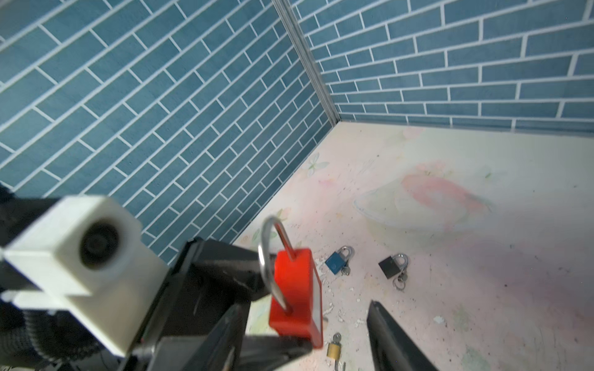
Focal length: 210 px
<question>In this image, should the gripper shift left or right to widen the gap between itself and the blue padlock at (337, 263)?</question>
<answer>left</answer>
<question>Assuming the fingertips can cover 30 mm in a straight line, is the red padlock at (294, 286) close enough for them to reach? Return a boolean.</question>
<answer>True</answer>
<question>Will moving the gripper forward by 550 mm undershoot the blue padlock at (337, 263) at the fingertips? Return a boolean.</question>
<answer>False</answer>
